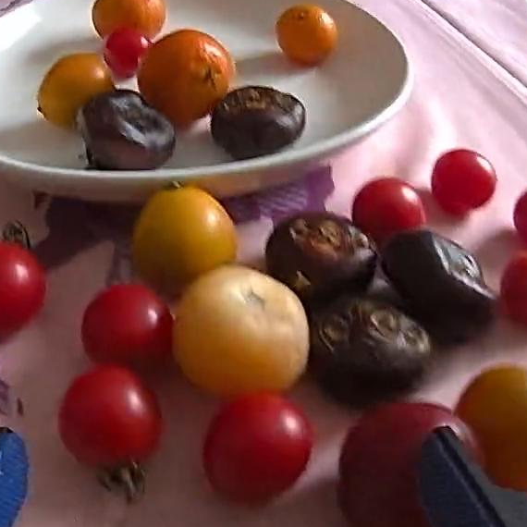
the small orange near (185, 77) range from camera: 9.8 in
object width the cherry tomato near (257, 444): 1.1 in
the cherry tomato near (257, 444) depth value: 5.6 in
